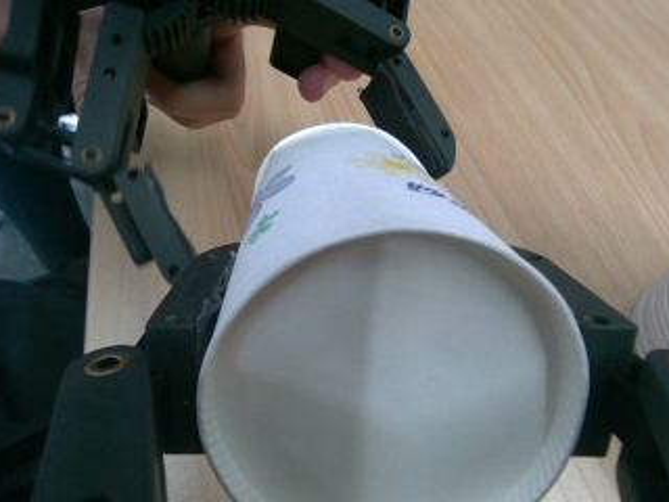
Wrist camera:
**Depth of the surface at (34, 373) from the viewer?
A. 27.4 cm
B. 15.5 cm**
A. 27.4 cm

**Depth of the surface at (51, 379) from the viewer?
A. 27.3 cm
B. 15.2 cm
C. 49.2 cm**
A. 27.3 cm

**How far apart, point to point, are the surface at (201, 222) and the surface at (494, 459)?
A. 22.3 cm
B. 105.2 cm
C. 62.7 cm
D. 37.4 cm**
A. 22.3 cm

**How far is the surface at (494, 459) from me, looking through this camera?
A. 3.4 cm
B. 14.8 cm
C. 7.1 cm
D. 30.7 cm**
C. 7.1 cm

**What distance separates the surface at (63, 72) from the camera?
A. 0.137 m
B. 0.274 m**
A. 0.137 m

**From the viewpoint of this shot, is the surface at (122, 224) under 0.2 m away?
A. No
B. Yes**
B. Yes

